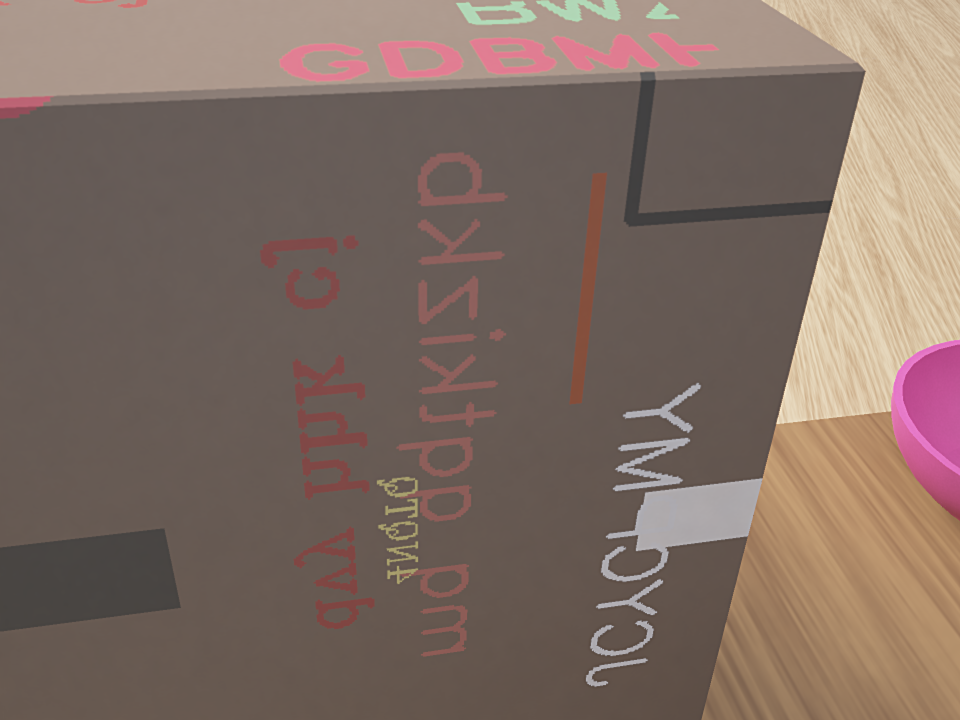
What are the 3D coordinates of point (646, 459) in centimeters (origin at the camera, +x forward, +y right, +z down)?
(15.7, 2.6, 1.6)

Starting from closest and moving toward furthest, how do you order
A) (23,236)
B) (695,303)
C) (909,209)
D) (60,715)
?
(23,236) → (695,303) → (60,715) → (909,209)

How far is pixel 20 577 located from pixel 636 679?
110mm

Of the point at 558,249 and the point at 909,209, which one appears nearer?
the point at 558,249

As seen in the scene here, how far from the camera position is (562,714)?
191 mm

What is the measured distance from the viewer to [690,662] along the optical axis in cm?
18.9

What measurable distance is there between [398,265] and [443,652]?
0.077m

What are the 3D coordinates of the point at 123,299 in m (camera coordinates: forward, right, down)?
(0.123, -0.044, -0.007)

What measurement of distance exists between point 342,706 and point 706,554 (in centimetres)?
6.9

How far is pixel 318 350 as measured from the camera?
13.3cm

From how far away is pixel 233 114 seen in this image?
11.3cm

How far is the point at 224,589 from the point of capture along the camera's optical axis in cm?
15.4

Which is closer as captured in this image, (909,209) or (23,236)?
(23,236)

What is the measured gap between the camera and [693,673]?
0.629 ft

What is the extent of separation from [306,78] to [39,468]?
6.4 centimetres

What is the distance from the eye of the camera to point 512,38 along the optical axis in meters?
0.130

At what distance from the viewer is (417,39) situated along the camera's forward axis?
12.8 centimetres

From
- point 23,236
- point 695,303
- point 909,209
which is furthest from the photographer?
point 909,209

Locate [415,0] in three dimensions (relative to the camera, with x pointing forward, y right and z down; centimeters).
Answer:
(14.3, -0.9, -5.1)

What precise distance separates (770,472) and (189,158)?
301 mm

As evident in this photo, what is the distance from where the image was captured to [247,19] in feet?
0.437

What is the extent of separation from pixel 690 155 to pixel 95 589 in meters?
0.106
